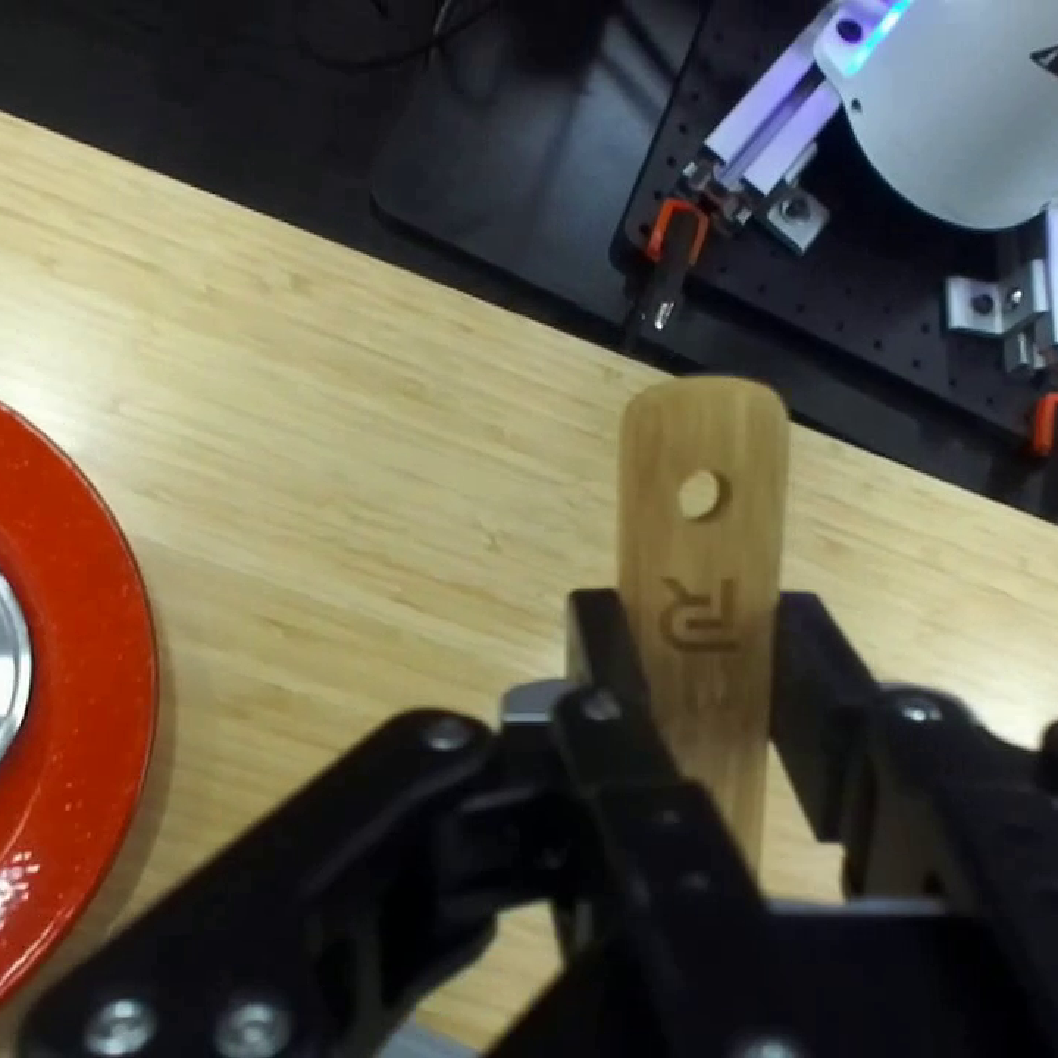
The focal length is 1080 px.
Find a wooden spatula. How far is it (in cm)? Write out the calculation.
Pixel: (703, 428)
Opposite edges: (628, 619), (774, 623)
Span in pixels = √((774 − 628)² + (623 − 619)²) = 146 px
Physical span ≈ 2.2 cm
Depth = focal length × physical span ÷ span in pixels = 1080 × 2.2 ÷ 146 = 16.3 cm
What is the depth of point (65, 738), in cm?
36.9
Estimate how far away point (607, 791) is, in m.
0.103
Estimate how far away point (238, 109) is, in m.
0.607
